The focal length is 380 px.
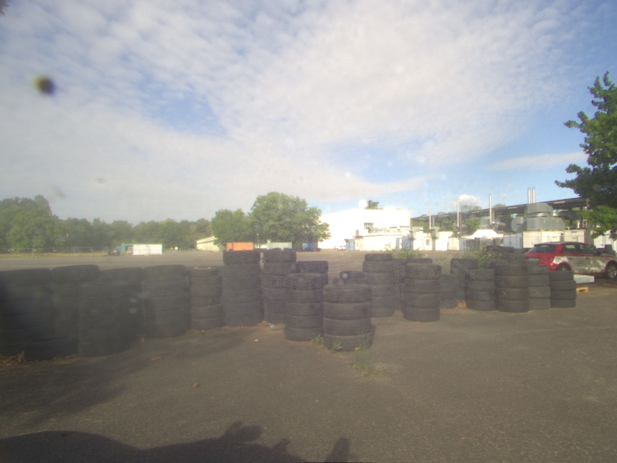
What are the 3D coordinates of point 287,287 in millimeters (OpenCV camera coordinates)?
(-369, 977, 6848)

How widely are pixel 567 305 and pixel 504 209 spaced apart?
60642mm

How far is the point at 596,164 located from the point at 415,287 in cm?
1008

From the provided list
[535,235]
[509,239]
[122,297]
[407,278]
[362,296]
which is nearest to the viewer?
[362,296]

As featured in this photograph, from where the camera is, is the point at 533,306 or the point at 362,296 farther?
the point at 533,306

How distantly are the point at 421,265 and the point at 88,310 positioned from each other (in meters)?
5.61

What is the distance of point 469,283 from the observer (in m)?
8.26

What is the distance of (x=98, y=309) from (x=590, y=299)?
37.1 feet

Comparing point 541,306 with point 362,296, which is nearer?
point 362,296

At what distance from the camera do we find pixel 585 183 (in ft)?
36.8

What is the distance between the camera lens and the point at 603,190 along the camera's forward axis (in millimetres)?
11533

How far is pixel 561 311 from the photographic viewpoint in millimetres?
7872

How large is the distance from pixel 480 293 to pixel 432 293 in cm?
201

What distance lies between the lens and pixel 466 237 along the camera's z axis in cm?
6236

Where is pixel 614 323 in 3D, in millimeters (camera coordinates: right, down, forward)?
(5576, 1606, 6521)

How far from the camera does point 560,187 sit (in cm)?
1225

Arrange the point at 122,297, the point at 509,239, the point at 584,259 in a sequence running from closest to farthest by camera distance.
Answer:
the point at 122,297 → the point at 584,259 → the point at 509,239

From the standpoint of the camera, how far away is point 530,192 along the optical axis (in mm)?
53744

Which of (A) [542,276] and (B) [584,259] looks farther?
(B) [584,259]

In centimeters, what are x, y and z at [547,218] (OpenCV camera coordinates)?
(3325, -165, 5052)

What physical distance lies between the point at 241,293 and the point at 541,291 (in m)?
6.47

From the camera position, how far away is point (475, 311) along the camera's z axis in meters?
8.04

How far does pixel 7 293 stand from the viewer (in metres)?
5.49
